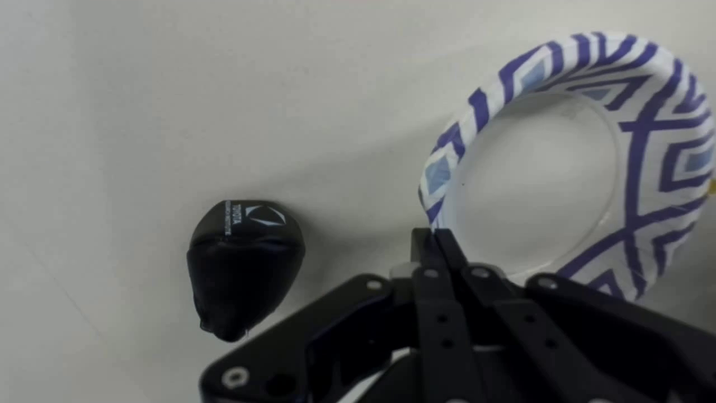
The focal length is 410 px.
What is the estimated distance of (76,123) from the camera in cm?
20.1

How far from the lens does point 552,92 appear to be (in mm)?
197

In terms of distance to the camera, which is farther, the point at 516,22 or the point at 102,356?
the point at 102,356

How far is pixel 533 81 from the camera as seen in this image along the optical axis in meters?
0.157

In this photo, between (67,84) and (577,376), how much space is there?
0.231m

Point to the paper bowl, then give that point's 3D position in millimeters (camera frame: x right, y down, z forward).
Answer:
(537, 184), at (94, -11, 221)

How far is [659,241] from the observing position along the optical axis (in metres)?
0.204

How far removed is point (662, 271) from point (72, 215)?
12.08 inches

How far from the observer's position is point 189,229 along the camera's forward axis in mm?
227

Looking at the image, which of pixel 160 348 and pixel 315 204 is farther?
pixel 160 348

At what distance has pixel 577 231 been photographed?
23.4 centimetres

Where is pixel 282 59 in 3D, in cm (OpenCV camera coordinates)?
(-3.6, -6.8, 19.0)

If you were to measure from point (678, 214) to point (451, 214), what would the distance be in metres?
0.107

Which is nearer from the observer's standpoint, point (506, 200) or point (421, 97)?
point (421, 97)

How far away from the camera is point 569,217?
23.0 cm

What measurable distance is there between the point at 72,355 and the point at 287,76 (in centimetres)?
23.0

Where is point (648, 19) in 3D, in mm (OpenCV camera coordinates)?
(129, -84, 185)

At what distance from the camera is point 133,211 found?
0.728 ft
